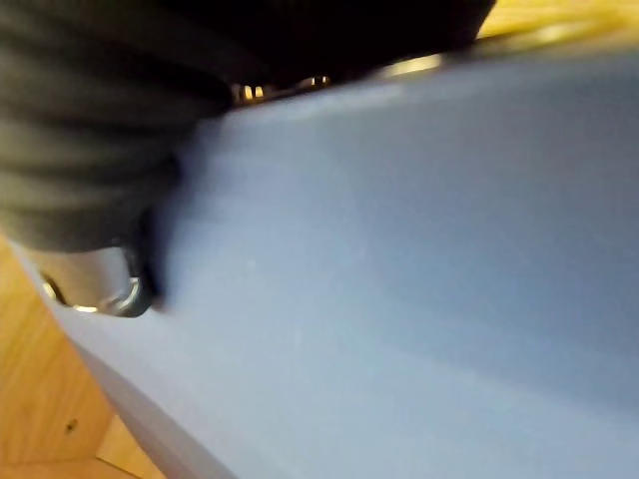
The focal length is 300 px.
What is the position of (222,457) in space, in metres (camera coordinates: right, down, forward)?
(-0.038, 0.090, 0.133)

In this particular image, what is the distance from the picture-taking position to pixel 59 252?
70 millimetres

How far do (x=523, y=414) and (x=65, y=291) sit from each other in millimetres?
109

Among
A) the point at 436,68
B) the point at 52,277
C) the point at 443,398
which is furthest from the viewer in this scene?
the point at 52,277

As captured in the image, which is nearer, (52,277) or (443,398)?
(443,398)

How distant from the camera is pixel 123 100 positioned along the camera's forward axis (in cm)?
5.2

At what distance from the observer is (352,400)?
71 millimetres

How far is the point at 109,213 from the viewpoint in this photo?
6.7cm

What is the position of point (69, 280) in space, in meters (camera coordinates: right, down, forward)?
(-0.064, 0.008, 0.081)

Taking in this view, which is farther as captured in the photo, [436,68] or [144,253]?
[144,253]

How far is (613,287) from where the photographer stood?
36mm

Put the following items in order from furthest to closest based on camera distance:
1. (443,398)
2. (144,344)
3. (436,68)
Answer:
1. (144,344)
2. (443,398)
3. (436,68)

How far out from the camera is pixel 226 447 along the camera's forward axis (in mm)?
125

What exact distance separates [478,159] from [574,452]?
49 mm

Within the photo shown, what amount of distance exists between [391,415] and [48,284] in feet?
0.315

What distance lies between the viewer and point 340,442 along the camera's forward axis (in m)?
0.082

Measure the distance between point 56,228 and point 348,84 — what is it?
6.6 centimetres

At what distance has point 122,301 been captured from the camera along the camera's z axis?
0.087 meters

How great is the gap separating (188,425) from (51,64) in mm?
140

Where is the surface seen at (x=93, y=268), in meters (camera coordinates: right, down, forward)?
(-0.055, 0.004, 0.078)

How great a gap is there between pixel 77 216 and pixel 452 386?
0.268 ft

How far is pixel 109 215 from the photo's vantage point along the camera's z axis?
0.067 m
